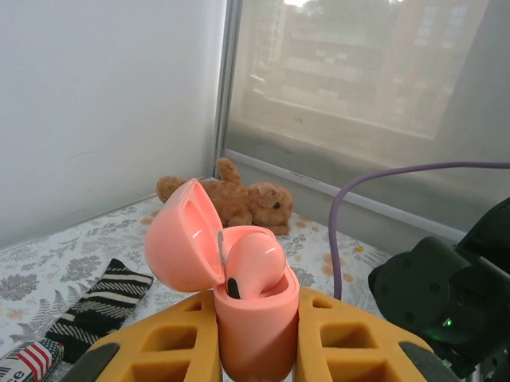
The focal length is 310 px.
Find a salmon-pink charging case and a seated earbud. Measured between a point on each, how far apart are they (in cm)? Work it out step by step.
Salmon-pink charging case: pixel (257, 328), depth ≈ 7.1 cm
Seated earbud: pixel (256, 263), depth ≈ 7.6 cm
Difference in the image plane ≈ 1.4 cm
Depth difference = 7.6 − 7.1 = 0.5 cm
Distance = √(difference in the image plane² + depth difference²) = √(1.4² + 0.5²) = 1.5 cm
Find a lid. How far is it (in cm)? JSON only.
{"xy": [183, 256], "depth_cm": 6.8}
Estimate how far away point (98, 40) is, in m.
0.610
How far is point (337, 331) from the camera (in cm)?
7.1
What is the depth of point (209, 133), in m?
0.977
